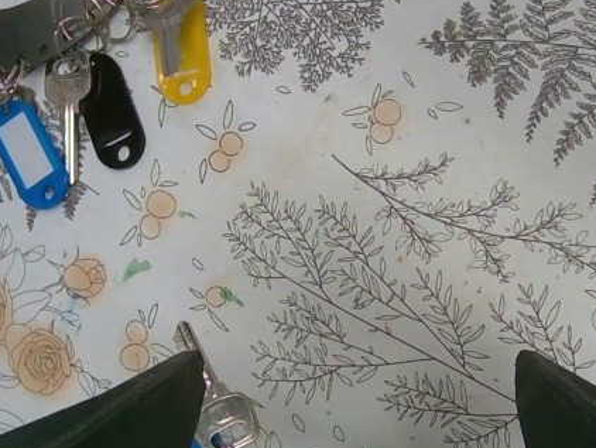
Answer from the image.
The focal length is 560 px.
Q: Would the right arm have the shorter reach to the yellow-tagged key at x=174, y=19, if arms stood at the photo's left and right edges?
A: no
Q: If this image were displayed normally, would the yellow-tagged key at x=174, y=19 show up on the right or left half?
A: left
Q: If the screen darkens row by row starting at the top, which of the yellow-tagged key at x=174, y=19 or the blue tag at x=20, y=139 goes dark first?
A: the yellow-tagged key
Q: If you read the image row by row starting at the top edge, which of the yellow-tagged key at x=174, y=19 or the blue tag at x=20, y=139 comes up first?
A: the yellow-tagged key
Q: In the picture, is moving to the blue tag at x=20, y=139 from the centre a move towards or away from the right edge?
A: away from
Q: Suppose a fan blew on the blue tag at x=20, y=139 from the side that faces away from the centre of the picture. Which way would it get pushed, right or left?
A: right
